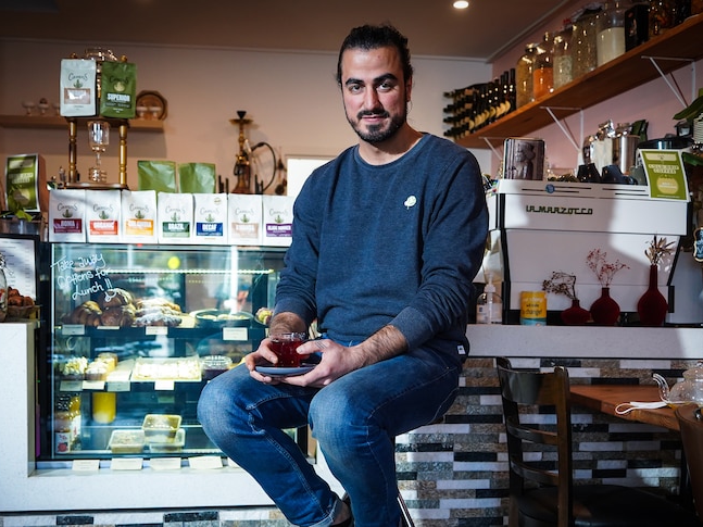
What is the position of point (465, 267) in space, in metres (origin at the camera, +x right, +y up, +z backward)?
(0.26, -0.01, -1.65)

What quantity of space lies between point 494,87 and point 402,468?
390 centimetres

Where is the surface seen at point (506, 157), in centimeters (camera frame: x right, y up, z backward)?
(54, 37, -255)

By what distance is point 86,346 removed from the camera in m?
2.57

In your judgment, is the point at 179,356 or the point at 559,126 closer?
the point at 179,356

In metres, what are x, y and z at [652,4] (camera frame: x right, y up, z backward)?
(1.49, 1.28, -3.67)

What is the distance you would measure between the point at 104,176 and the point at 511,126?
11.6 feet

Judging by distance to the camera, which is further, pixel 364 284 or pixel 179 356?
pixel 179 356

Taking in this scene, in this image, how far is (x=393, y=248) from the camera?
1.73 metres

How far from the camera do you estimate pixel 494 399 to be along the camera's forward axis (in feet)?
7.89

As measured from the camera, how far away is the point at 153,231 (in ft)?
8.25

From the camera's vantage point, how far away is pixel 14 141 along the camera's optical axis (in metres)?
5.86

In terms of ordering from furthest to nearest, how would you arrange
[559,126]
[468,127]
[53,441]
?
[468,127] → [559,126] → [53,441]

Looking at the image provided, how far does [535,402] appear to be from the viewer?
177 cm

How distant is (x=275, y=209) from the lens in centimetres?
259

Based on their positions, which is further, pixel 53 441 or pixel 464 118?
pixel 464 118

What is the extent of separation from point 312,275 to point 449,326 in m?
0.45

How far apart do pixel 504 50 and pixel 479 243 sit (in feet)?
15.7

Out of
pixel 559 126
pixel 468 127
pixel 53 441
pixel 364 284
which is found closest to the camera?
pixel 364 284

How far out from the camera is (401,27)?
5.59 m

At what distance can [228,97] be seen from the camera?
20.1 ft

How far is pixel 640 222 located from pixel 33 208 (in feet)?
7.07

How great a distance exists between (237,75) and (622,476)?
15.5ft
